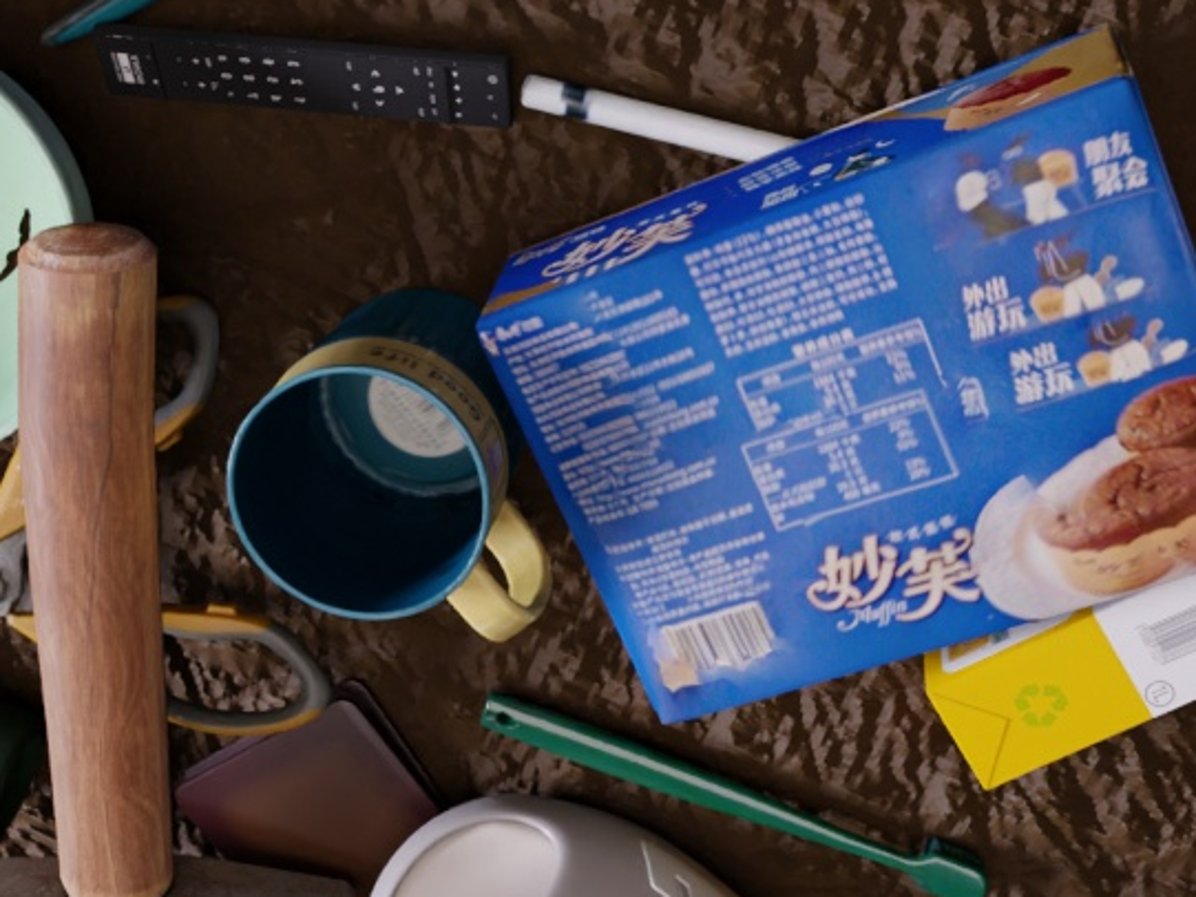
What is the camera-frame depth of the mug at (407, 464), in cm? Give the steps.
Opposite edges: (391, 291), (391, 620)
Physical span across the view: about 10.8 cm
Apparent span = 620 - 291 = 329 px
Focal length: about 2030 px
Distance from the camera = focal length * physical span / apparent span = 2030 * 10.8 / 329 = 66.6 cm
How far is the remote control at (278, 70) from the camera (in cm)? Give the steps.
Opposite edges: (100, 57), (515, 94)
Physical span across the view: about 13.8 cm
Apparent span = sqrt((515 - 100)^2 + (94 - 57)^2) = 417 px
Distance from the camera = focal length * physical span / apparent span = 2030 * 13.8 / 417 = 67.2 cm
